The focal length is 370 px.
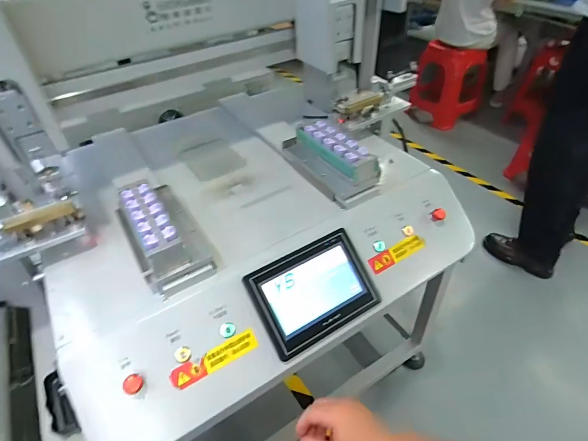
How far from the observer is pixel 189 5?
61.6 centimetres

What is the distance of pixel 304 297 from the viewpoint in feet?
2.670

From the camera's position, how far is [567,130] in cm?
118.7

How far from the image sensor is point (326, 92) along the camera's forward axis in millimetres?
1002

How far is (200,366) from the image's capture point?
0.526 m

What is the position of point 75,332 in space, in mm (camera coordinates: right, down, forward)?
(-300, 154, 504)

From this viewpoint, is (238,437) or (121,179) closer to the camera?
(121,179)

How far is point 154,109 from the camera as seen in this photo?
104.9 cm

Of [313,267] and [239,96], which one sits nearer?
[313,267]

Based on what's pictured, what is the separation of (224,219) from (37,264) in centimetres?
32.9

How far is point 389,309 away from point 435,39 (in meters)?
1.802

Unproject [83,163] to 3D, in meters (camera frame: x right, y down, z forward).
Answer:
(-0.489, -0.132, 0.853)

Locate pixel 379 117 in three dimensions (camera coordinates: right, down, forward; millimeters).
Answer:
(194, -234, 834)

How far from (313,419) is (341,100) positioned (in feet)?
2.018

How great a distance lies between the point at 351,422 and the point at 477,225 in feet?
6.107

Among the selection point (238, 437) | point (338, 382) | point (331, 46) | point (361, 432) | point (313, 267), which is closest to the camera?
point (361, 432)

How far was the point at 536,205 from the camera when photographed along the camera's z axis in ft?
4.551

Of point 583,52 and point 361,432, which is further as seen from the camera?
point 583,52

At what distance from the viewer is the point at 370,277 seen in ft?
2.080

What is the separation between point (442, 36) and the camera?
214.9 centimetres

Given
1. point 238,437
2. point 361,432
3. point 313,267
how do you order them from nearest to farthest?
point 361,432 < point 313,267 < point 238,437

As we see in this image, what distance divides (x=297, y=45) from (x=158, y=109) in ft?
1.636

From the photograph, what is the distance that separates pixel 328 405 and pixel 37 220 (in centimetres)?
49.9
